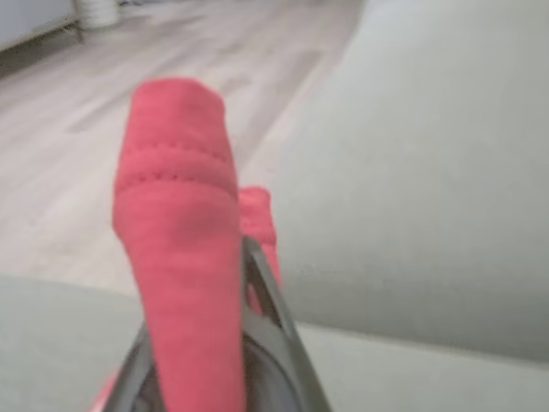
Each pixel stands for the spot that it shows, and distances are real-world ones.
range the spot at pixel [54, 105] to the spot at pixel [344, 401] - 1.941 m
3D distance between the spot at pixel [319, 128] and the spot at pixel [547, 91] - 0.273 m
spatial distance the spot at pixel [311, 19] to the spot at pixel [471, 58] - 2.083 m
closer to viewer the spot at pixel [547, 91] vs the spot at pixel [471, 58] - The spot at pixel [547, 91]
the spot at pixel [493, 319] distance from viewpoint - 0.416 m
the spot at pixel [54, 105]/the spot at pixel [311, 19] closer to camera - The spot at pixel [54, 105]
